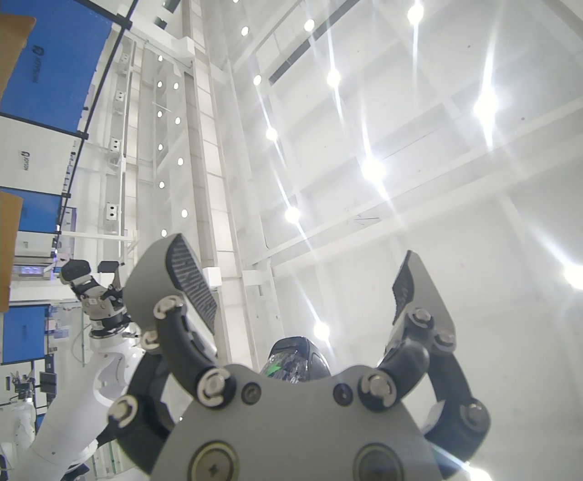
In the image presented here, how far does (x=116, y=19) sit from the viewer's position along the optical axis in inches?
58.68

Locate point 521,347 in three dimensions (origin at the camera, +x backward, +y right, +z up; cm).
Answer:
(-317.1, 357.9, -172.4)

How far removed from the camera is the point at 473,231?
11.793ft

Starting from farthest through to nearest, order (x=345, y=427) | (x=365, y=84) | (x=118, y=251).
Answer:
(x=118, y=251) > (x=365, y=84) > (x=345, y=427)

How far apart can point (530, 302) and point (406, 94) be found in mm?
4122

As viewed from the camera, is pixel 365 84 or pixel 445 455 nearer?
pixel 445 455

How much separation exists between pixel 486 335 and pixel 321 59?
6352 mm

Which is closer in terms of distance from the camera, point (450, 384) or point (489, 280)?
point (450, 384)

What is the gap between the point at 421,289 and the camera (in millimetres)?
95

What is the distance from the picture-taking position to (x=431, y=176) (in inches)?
157.35

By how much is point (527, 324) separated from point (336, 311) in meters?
3.171

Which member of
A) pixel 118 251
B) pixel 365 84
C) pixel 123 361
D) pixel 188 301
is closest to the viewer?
pixel 188 301

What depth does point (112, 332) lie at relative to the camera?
42.5 centimetres

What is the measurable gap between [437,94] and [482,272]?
10.510 feet

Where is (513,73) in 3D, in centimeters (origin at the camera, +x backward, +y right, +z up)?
(-303.6, 344.6, 269.2)

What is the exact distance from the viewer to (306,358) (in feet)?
1.836

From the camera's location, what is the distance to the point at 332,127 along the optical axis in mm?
4711

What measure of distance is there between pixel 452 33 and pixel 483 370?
19.251 feet

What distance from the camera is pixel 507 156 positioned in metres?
3.308

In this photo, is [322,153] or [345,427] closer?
[345,427]

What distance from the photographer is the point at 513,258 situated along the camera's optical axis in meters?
3.271

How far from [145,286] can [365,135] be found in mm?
5011

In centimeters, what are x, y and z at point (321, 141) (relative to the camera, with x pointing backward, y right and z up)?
(-484.9, 51.9, 221.8)
